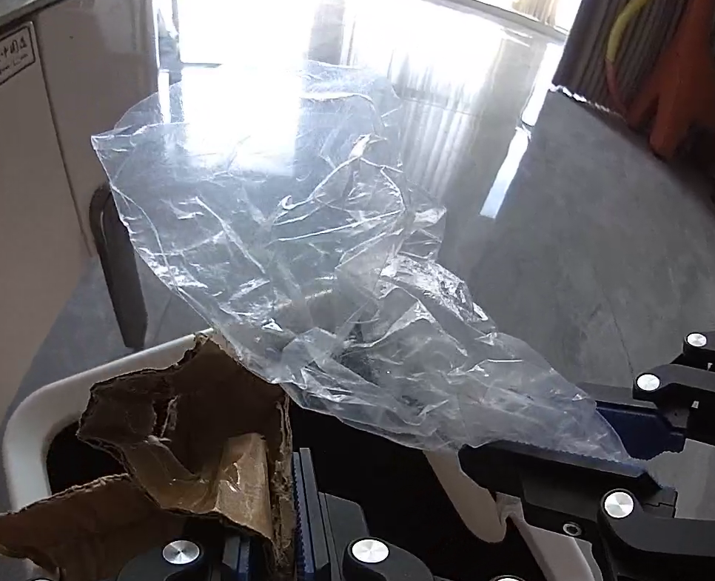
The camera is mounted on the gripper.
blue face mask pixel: No blue face mask in view.
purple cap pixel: Not found.
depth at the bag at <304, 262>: 0.116 m.
